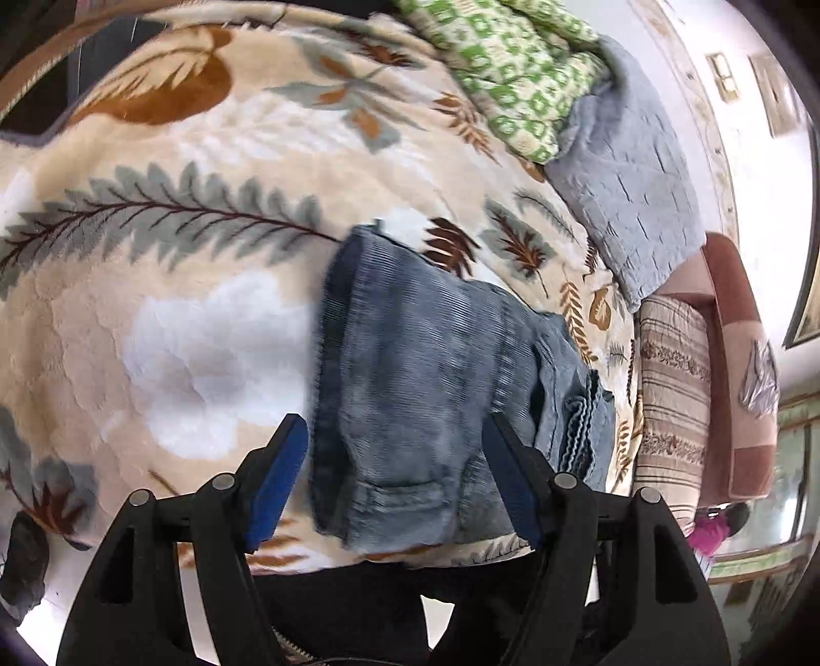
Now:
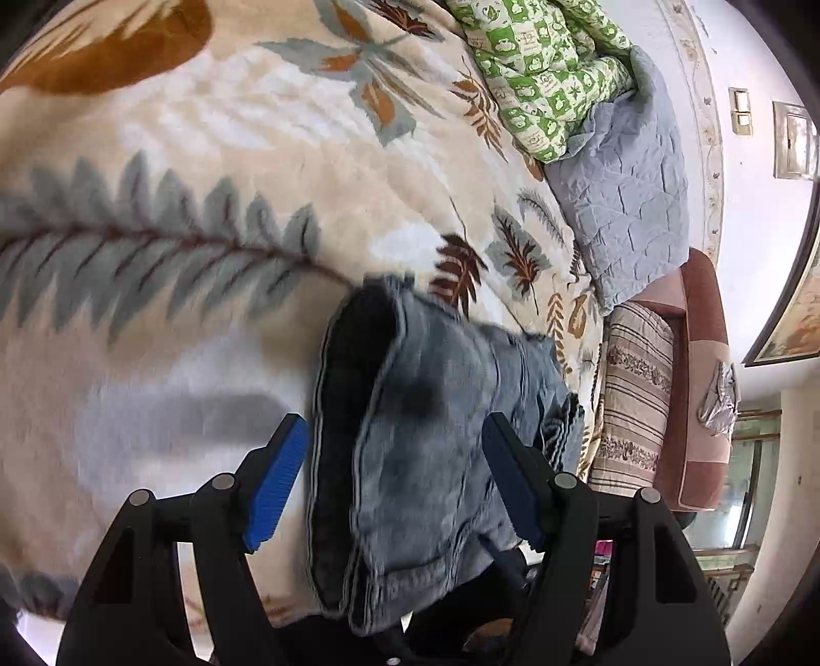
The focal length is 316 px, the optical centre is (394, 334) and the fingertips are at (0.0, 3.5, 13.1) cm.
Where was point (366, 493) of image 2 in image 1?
[353, 398]
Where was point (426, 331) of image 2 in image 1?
[395, 258]
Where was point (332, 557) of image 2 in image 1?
[330, 474]
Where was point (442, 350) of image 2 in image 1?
[409, 272]
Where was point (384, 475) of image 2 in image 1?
[371, 384]
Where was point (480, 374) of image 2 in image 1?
[449, 298]
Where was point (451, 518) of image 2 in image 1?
[445, 442]
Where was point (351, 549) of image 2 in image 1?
[347, 471]
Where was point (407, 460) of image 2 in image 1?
[392, 374]
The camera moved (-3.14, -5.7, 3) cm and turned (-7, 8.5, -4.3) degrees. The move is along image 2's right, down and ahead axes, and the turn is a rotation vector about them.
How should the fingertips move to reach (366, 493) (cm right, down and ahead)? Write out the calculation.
Same point in image 1: (353, 398)
Lens distortion: too large to triangulate
Depth by eye: about 12.2 cm
Right of the camera: about -1.2 cm
Down from the camera: about 6.8 cm
Offset = (right, down, depth) - fingertips = (-1.2, 6.8, 12.2) - (0.0, 3.5, 13.1) = (-1.2, 3.3, -0.9) cm
Is that point where the fingertips would close? no
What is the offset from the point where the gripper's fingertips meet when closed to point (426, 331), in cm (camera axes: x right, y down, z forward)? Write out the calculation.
Same point in image 1: (395, 258)
Lens distortion: small
Corrected for the turn = (395, 258) rotated by (7, -8.5, 4.3) degrees = (354, 213)
Disparity in y = 213 - 331 = -118 px
Pixels from centre = 213 - 334 = -121 px
Depth = (focal length * move down - pixels from centre * move ahead) / disparity = (316 * (-5.7) - (-121) * 3) / (-118) = (-1801.2 - (-363)) / (-118) = -1438.2 / (-118) = 12.2 cm
Right of the camera = (x - centre x) * depth / focal length = (426 - 394) * 12.2 / 316 = 1.2 cm
Down from the camera = (y - centre y) * depth / focal length = (331 - 334) * 12.2 / 316 = -0.1 cm
Offset = (right, down, depth) - fingertips = (1.2, -0.1, 12.2) - (0.0, 3.5, 13.1) = (1.2, -3.6, -0.9) cm
Is that point where the fingertips would close? no
